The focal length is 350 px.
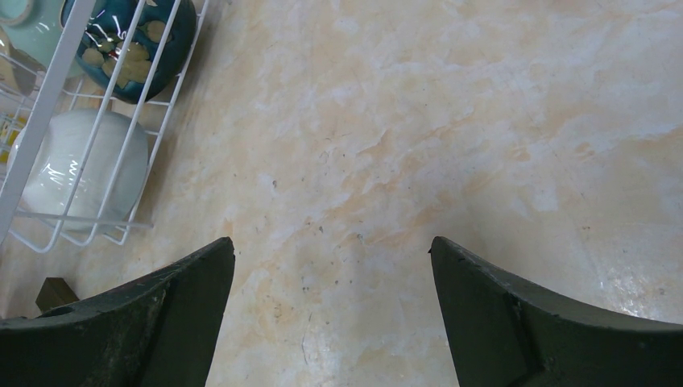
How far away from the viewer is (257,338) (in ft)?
0.79

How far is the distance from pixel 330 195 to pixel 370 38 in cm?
12.0

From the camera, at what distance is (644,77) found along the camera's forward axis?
6.64 inches

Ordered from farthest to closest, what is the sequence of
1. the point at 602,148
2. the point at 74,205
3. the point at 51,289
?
the point at 51,289, the point at 74,205, the point at 602,148

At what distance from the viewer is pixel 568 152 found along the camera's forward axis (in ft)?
0.58

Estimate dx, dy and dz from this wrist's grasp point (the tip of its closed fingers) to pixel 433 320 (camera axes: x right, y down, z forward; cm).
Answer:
(5.4, 4.7, 4.0)

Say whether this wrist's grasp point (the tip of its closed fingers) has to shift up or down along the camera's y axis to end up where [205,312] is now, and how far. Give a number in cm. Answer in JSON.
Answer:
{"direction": "down", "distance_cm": 1.8}

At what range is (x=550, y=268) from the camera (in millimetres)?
169

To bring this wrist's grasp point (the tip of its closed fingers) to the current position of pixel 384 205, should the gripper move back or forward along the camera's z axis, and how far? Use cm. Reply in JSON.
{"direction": "forward", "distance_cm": 7.0}

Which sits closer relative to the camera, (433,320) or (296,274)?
(433,320)

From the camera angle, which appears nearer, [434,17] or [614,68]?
[614,68]

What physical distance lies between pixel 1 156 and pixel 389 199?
0.60 meters

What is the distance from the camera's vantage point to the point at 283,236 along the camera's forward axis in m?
0.25

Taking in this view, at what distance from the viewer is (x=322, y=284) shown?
0.744 ft

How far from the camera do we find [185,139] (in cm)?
33.2

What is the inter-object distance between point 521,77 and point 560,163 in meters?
0.06

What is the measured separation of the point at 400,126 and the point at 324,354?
151 millimetres

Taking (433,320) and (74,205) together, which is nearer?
(433,320)

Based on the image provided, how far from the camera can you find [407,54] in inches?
9.31

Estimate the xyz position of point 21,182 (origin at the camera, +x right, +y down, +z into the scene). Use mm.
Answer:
(-207, -9, 222)

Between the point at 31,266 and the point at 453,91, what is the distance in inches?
20.32

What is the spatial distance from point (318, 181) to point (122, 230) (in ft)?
0.64

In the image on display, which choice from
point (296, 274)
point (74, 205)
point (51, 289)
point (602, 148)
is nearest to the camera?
point (602, 148)

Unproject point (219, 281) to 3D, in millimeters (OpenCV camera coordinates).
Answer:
(-45, 32, 128)

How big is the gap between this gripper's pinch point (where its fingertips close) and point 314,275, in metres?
0.09

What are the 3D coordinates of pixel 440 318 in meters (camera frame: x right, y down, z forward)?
(0.053, 0.066, 0.188)

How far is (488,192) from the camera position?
0.19m
